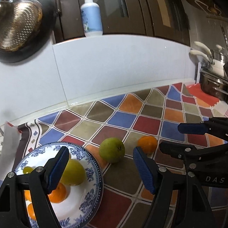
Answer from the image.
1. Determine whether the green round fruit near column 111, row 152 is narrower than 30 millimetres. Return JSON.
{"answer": false}
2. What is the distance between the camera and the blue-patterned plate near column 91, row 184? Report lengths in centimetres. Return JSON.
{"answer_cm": 15.9}
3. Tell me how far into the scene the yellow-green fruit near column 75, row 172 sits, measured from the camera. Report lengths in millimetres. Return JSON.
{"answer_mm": 155}
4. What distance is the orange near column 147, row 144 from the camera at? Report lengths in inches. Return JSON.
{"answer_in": 7.4}
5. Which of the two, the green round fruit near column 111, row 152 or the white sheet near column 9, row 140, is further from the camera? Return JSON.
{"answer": "white sheet"}
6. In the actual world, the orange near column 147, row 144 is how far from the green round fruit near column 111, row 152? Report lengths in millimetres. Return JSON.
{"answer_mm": 71}
